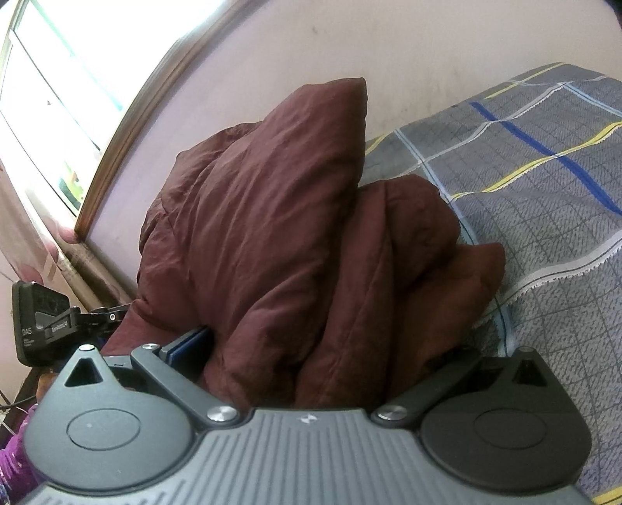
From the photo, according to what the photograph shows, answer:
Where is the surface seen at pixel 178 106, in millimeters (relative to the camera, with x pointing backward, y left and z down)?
(-474, 272, -321)

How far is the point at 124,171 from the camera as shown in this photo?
606mm

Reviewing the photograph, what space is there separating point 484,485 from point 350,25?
0.492m

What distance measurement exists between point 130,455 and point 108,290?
1.059 metres

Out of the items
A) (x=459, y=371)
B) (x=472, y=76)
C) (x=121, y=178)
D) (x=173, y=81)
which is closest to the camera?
(x=459, y=371)

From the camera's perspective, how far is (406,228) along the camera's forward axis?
0.284 feet

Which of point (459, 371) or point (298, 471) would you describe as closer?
point (298, 471)

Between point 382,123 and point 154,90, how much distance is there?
46.1cm

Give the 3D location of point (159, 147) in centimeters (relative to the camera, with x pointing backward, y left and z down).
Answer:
(-54.2, 34.1, -26.6)

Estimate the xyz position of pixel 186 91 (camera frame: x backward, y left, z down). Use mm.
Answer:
(-451, 247, -339)

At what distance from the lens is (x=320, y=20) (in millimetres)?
326

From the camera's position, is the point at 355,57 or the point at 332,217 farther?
the point at 355,57

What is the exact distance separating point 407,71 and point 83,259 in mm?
1079

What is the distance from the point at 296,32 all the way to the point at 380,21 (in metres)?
0.132

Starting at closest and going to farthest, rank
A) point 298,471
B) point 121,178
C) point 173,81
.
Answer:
point 298,471 → point 173,81 → point 121,178

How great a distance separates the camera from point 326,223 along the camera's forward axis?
8.9 centimetres

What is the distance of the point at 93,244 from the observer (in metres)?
0.841

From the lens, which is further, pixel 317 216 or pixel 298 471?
pixel 317 216

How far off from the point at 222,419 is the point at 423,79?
1.544 feet

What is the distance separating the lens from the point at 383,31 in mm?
315

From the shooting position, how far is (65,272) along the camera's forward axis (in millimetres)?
712

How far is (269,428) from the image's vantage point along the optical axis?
2.08 inches

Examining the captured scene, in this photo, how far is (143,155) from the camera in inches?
22.21
